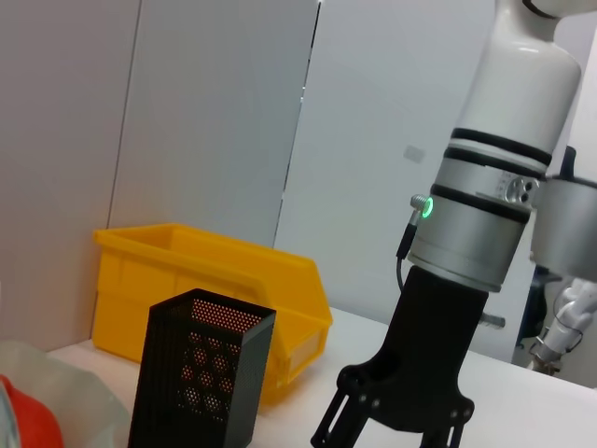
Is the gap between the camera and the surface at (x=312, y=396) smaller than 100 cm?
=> Yes
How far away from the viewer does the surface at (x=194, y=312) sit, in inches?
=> 18.3
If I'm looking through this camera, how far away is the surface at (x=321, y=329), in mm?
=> 598
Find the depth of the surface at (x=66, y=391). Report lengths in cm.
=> 39.9
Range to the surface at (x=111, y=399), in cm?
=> 37.8
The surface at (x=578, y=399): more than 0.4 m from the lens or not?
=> Yes
